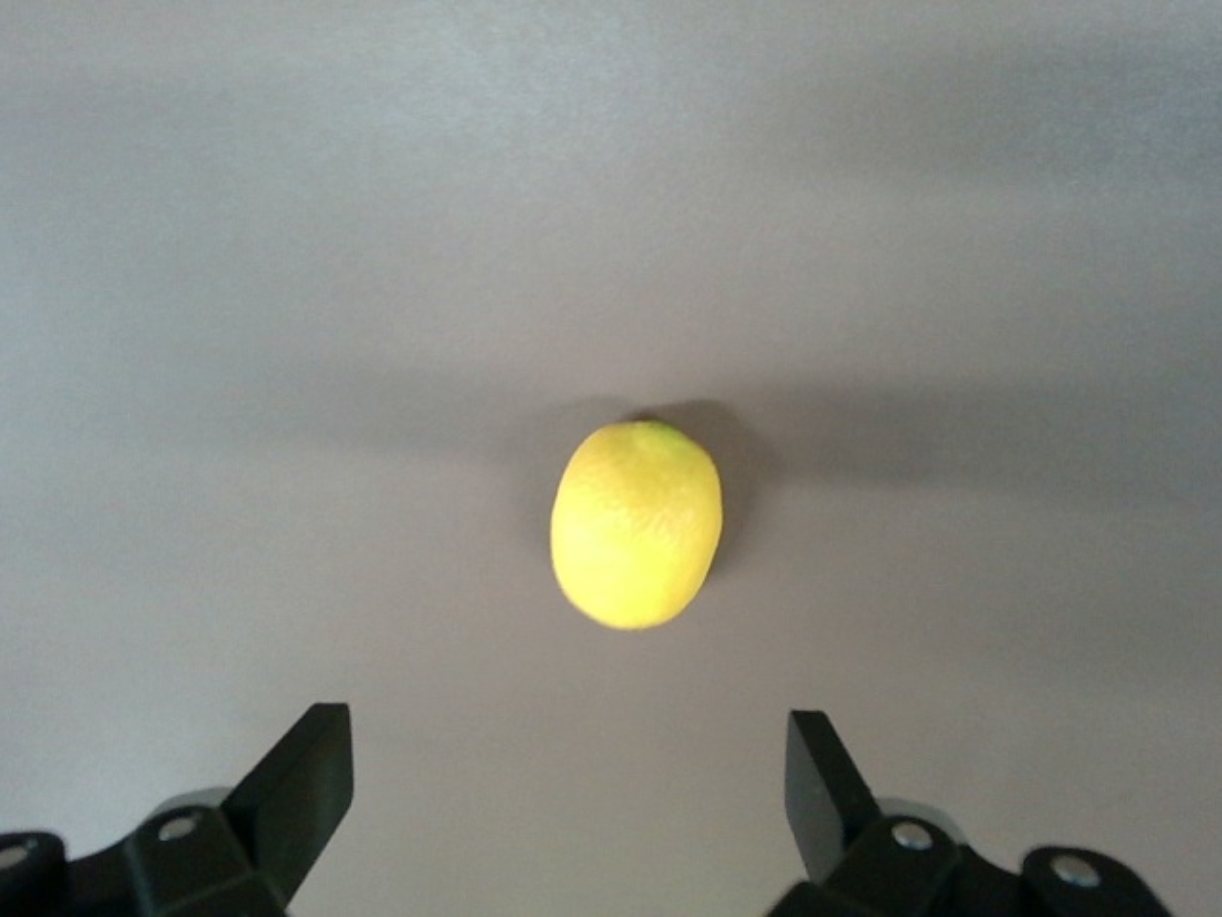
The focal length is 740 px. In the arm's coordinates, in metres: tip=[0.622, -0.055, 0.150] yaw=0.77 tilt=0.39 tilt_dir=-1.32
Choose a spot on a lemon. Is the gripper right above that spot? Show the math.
Lemon: pixel (638, 495)
Going straight down, the gripper lands at: (641, 536)
Gap right in the image ~ -0.002 m
Gap up in the image ~ 0.013 m
Image right, in the arm's axes = (cos(yaw), sin(yaw)) = (cos(0.77), sin(0.77)) = (0.718, 0.696)
Image up, in the arm's axes = (-sin(yaw), cos(yaw)) = (-0.696, 0.718)
Move = gap right * image right + gap up * image up = -0.002 * (0.718, 0.696) + 0.013 * (-0.696, 0.718) = (-0.010, 0.008) m
Goal = tip + move = (0.622, -0.055) + (-0.010, 0.008) = (0.612, -0.047) m
Distance to move = sqrt((-0.010)**2 + 0.008**2) = 0.013 m
Lined up (within 0.02 m)? 0.013 < 0.02, so yes
